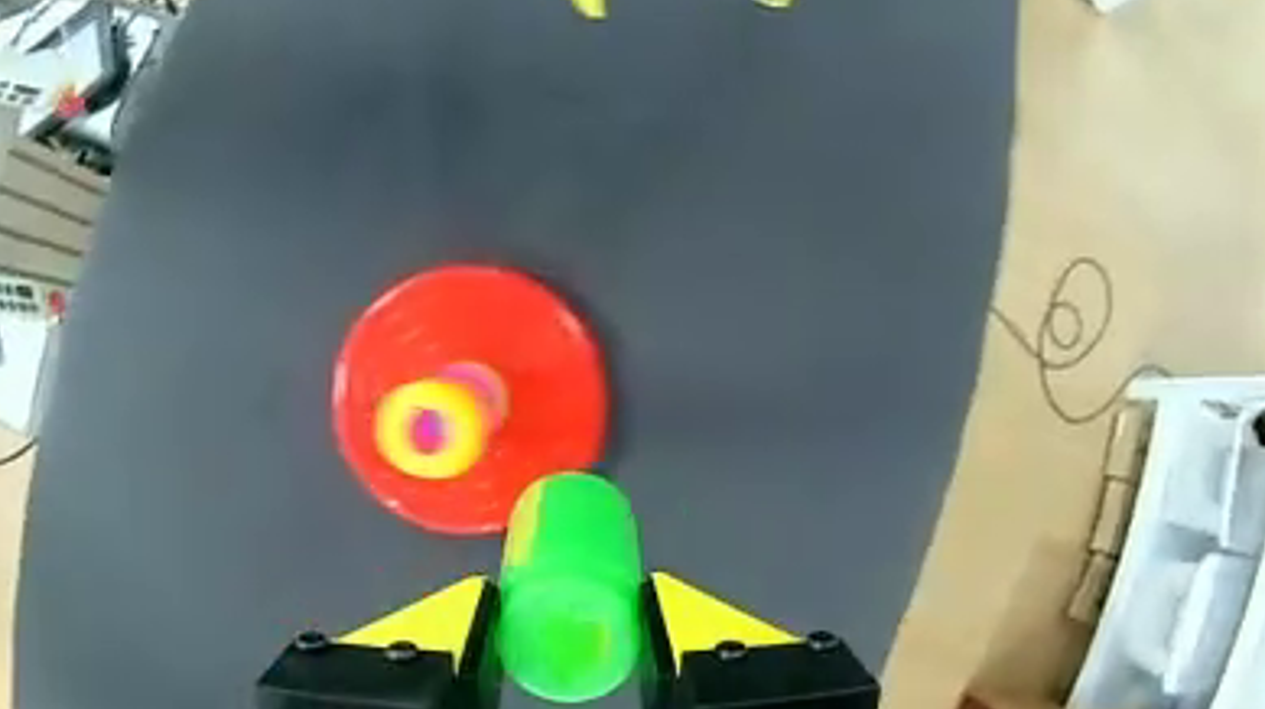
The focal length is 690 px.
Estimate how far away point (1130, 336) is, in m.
1.270
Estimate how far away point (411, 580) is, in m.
0.434
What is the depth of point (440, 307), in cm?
41.8
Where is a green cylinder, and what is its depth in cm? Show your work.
Pixel: (570, 561)
Edge pixels: (502, 587), (639, 587)
Span in pixels = 639 - 502 = 137 px
Physical span ≈ 2.2 cm
Depth = focal length · physical span / span in pixels = 690 · 2.2 / 137 = 11.1 cm
